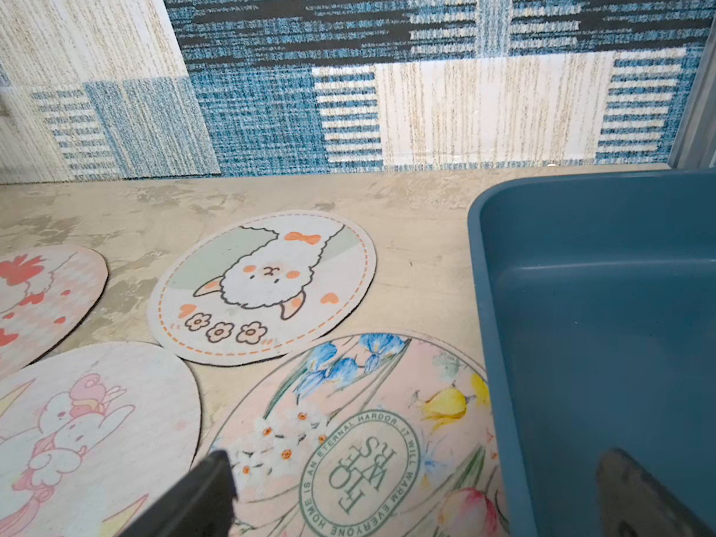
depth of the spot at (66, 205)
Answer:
The spot at (66, 205) sits about 50 cm away.
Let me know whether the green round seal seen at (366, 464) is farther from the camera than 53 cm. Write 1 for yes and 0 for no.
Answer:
0
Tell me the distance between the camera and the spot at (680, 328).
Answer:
Looks like 23 cm.
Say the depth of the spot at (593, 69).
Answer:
It's about 38 cm away.
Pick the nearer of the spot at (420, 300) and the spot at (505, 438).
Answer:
Pretty sure it's the spot at (505, 438).
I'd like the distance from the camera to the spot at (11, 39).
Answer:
It's roughly 49 cm from the lens.
